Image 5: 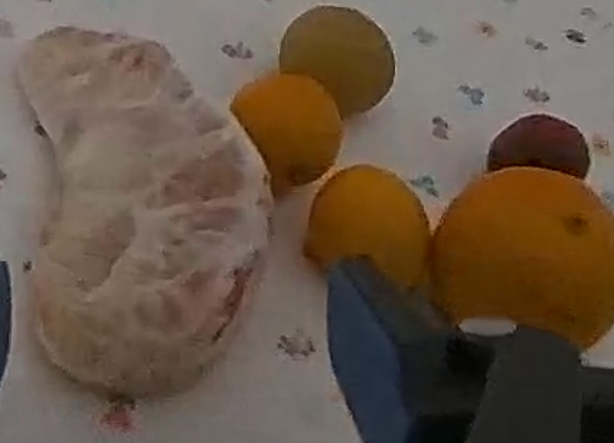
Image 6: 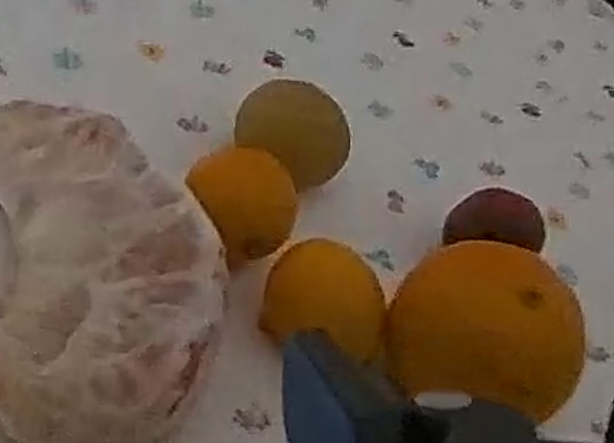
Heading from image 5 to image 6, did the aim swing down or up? up
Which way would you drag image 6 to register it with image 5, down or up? up
